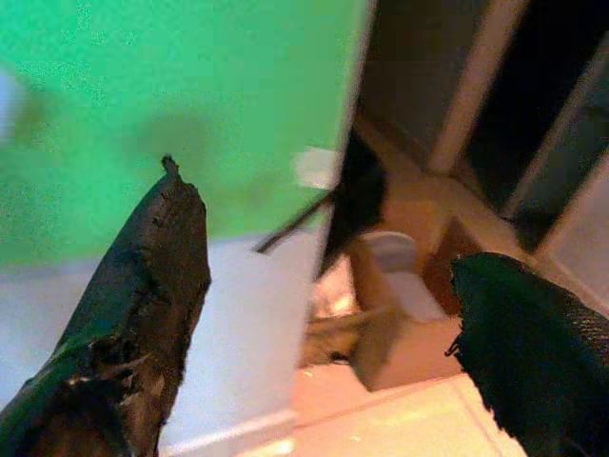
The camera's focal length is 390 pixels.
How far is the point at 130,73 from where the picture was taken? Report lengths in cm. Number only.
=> 24.9
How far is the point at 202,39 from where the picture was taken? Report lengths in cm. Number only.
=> 25.0
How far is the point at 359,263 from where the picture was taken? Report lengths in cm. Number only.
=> 87.0
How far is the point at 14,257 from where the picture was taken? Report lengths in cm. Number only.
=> 31.2
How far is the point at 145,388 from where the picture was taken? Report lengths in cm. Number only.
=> 5.9
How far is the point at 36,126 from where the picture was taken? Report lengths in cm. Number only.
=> 25.1
